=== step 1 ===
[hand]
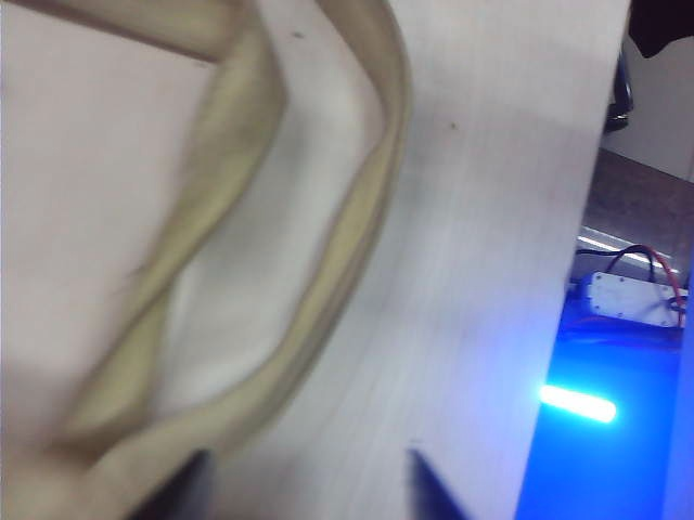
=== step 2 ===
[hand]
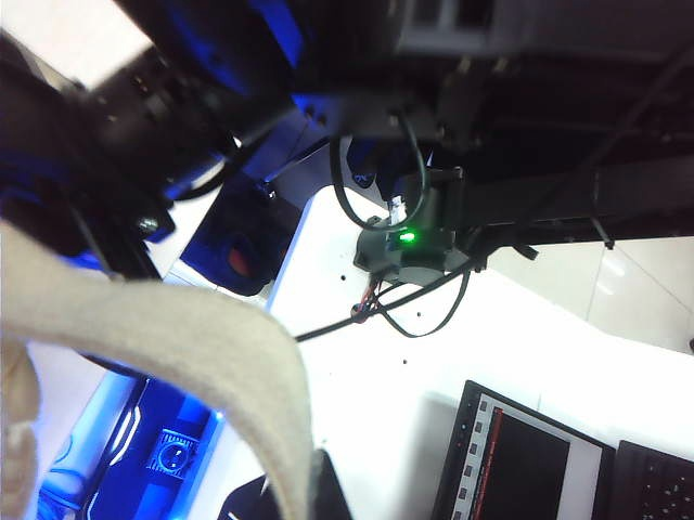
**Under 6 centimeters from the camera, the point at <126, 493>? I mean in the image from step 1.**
no

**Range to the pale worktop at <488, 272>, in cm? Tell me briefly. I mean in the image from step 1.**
The pale worktop at <488, 272> sits 20.1 centimeters from the camera.

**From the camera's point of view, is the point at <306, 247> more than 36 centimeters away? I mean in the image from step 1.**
no

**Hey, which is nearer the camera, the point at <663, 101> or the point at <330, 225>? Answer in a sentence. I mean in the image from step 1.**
Between the point at <663, 101> and the point at <330, 225>, the one more in the foreground is the point at <330, 225>.

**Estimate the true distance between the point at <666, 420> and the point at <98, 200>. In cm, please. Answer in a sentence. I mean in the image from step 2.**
Measured in 3D, the distance from the point at <666, 420> to the point at <98, 200> is 76.5 centimeters.

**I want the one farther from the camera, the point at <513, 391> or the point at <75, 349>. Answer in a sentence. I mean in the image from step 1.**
Of the two, the point at <513, 391> and the point at <75, 349>, the farther is the point at <513, 391>.

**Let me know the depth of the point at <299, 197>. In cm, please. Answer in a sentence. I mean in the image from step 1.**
The distance between the lens and the point at <299, 197> is 18.4 centimeters.

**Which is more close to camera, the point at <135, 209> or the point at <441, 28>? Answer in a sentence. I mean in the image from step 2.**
Comparing the point at <135, 209> with the point at <441, 28>, the nearer to the camera is the point at <441, 28>.

